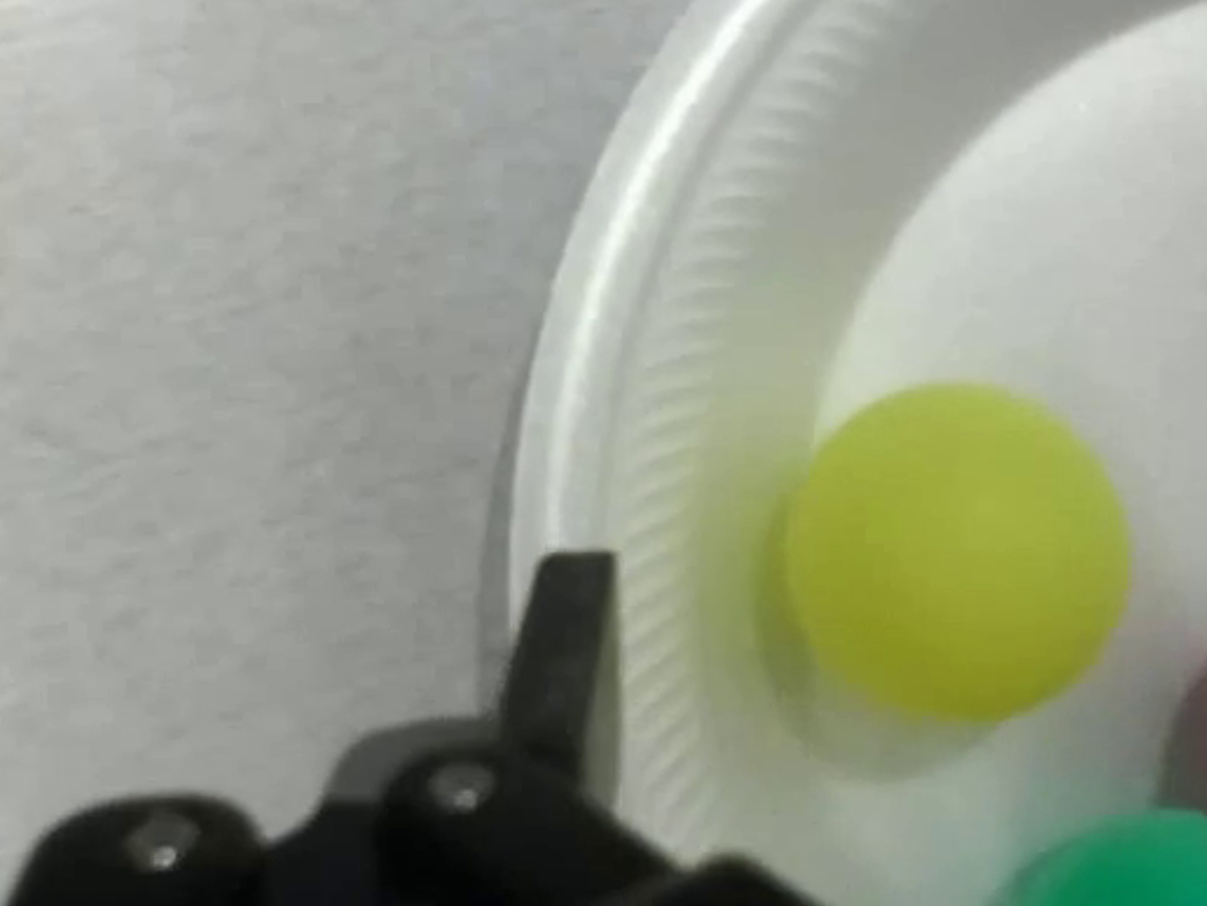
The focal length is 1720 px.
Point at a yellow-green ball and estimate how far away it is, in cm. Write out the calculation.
Location: (957, 532)
Opposite edges: (808, 475), (1110, 633)
Span in the image = √((1110 − 808)² + (633 − 475)²) = 341 px
Actual span ≈ 3.8 cm
Distance from the camera = focal length × actual span / span in the image = 1720 × 3.8 / 341 = 19.2 cm
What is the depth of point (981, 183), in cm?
21.8
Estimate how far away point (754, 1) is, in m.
0.20
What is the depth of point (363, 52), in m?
0.21
